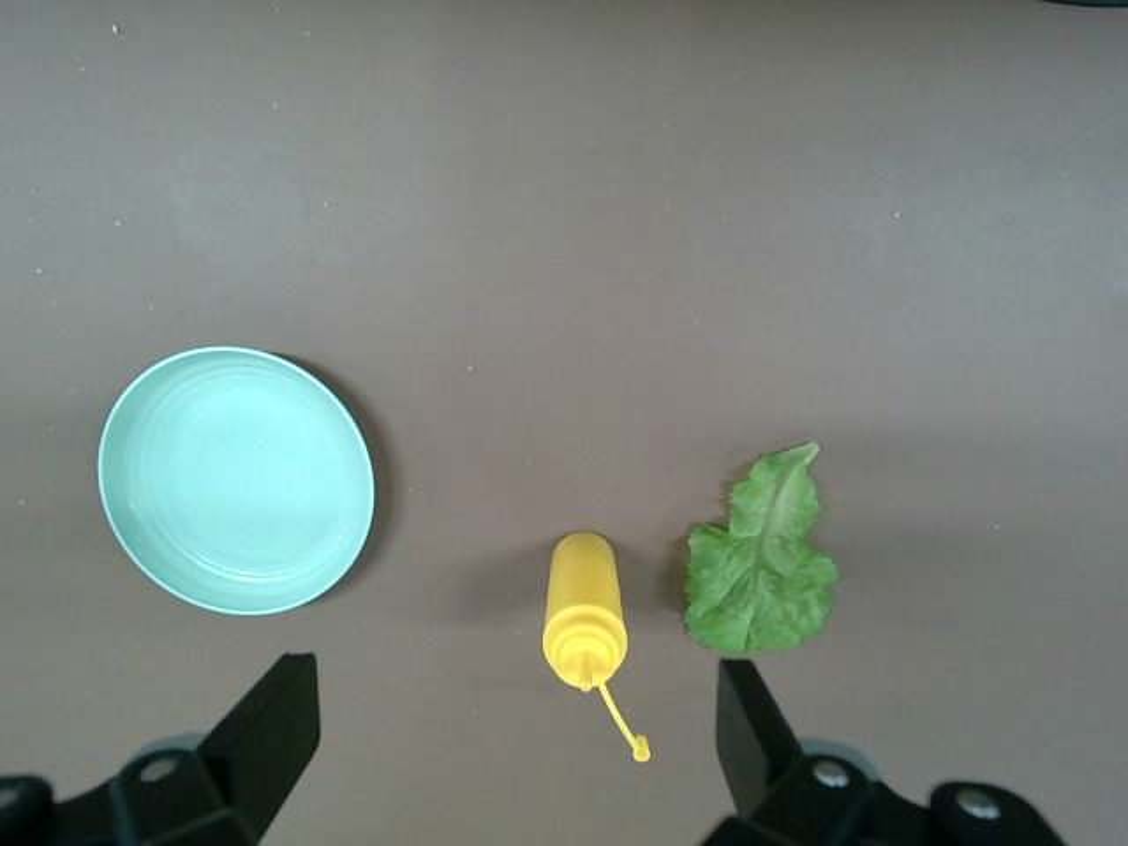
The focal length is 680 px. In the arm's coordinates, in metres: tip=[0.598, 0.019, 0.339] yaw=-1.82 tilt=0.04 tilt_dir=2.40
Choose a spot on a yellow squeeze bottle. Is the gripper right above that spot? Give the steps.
Yellow squeeze bottle: pixel (586, 630)
Spot straight below the gripper: (558, 437)
Error right in the picture ~ 0.017 m
Error up in the picture ~ -0.082 m
Picture right, in the arm's axes = (cos(yaw), sin(yaw)) = (cos(-1.82), sin(-1.82)) = (-0.247, -0.969)
Picture up, in the arm's axes = (-sin(yaw), cos(yaw)) = (0.969, -0.247)
Move = error right * picture right + error up * picture up = 0.017 * (-0.247, -0.969) + (-0.082) * (0.969, -0.247) = (-0.084, 0.004) m
Target = tip + move = (0.598, 0.019) + (-0.084, 0.004) = (0.514, 0.023) m
Distance to move = sqrt((-0.084)**2 + 0.004**2) = 0.084 m
Lined up (within 0.02 m)? 0.084 >= 0.02, so no
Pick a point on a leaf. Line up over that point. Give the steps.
Leaf: pixel (758, 586)
Spot straight below the gripper: (558, 437)
Error right in the picture ~ 0.147 m
Error up in the picture ~ -0.112 m
Picture right, in the arm's axes = (cos(yaw), sin(yaw)) = (cos(-1.82), sin(-1.82)) = (-0.247, -0.969)
Picture up, in the arm's axes = (-sin(yaw), cos(yaw)) = (0.969, -0.247)
Move = error right * picture right + error up * picture up = 0.147 * (-0.247, -0.969) + (-0.112) * (0.969, -0.247) = (-0.145, -0.115) m
Target = tip + move = (0.598, 0.019) + (-0.145, -0.115) = (0.453, -0.096) m
Distance to move = sqrt((-0.145)**2 + (-0.115)**2) = 0.185 m
Already lined up (within 0.02 m)? 0.185 >= 0.02, so no
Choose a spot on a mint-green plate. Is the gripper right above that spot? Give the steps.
Mint-green plate: pixel (237, 483)
Spot straight below the gripper: (558, 437)
Error right in the picture ~ -0.239 m
Error up in the picture ~ -0.032 m
Picture right, in the arm's axes = (cos(yaw), sin(yaw)) = (cos(-1.82), sin(-1.82)) = (-0.247, -0.969)
Picture up, in the arm's axes = (-sin(yaw), cos(yaw)) = (0.969, -0.247)
Move = error right * picture right + error up * picture up = -0.239 * (-0.247, -0.969) + (-0.032) * (0.969, -0.247) = (0.028, 0.239) m
Target = tip + move = (0.598, 0.019) + (0.028, 0.239) = (0.626, 0.258) m
Distance to move = sqrt(0.028**2 + 0.239**2) = 0.241 m
Lined up (within 0.02 m)? 0.241 >= 0.02, so no
